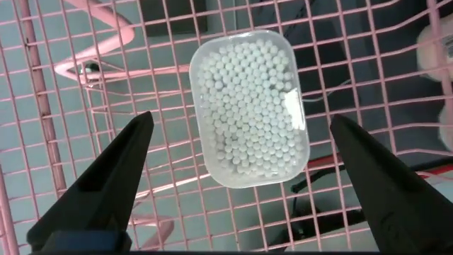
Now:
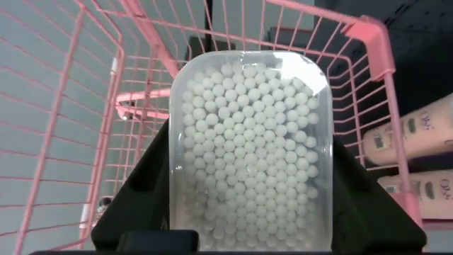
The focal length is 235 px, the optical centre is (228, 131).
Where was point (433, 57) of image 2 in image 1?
out of view
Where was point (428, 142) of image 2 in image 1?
out of view
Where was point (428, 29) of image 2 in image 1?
out of view
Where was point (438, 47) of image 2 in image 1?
out of view
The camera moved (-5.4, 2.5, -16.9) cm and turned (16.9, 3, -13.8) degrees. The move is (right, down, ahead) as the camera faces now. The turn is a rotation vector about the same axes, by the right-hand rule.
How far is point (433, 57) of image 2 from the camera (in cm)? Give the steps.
Same point in image 1: out of view, so can't triangulate
Depth by eye ≈ 42.4 cm
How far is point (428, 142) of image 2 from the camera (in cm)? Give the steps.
Same point in image 1: out of view, so can't triangulate
Depth by eye ≈ 35.4 cm
